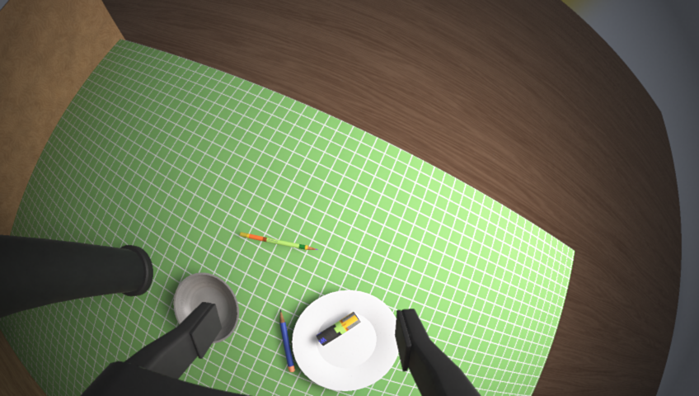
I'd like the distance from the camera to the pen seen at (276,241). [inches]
16.3 in
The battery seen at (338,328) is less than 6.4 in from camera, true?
no
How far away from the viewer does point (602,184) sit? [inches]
57.7 in
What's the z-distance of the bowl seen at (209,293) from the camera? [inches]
15.0 in
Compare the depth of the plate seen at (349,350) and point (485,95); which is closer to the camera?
the plate seen at (349,350)
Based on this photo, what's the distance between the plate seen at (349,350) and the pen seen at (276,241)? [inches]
8.3 in
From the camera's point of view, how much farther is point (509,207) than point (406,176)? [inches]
30.5 in
